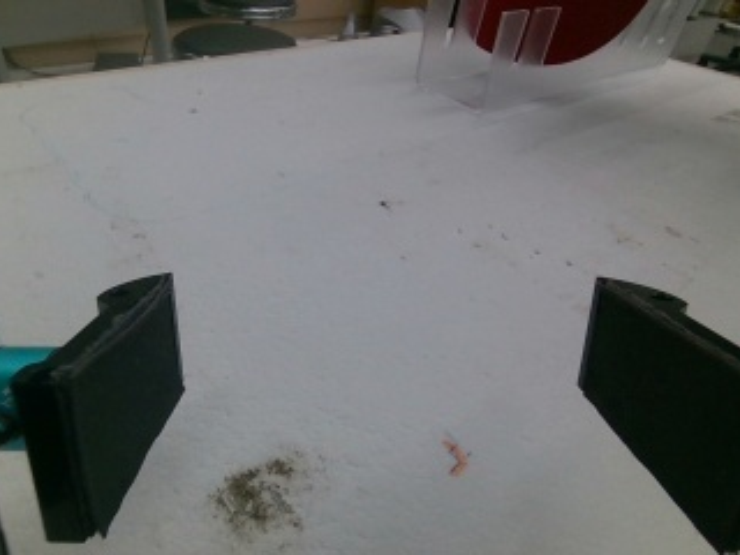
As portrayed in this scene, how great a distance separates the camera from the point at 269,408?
0.15 m

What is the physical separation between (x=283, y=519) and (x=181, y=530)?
0.98 inches

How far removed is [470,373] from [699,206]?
0.701 feet

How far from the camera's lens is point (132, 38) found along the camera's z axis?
197.3 cm

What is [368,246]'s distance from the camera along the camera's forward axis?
227mm

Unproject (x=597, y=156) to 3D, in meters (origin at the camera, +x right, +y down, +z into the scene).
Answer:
(0.151, -0.081, 0.346)

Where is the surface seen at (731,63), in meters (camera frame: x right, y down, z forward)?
(2.250, -1.338, 3.303)

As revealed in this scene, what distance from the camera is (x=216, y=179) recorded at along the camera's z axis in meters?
0.26

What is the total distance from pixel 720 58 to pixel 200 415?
164.55 inches

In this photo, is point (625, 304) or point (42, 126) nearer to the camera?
point (625, 304)

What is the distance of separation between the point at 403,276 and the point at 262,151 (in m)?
0.13

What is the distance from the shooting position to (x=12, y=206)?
216 millimetres

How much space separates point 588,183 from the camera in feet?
1.01

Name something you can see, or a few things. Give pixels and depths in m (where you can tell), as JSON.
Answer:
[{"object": "cap", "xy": [558, 19]}, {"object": "stand", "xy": [535, 70], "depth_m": 0.387}, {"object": "small orange scrap", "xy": [456, 454], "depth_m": 0.147}]

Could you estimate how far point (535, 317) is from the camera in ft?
0.66

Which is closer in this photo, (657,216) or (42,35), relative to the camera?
(657,216)

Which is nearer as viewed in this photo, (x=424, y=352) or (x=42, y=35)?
(x=424, y=352)

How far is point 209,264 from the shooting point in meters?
0.20
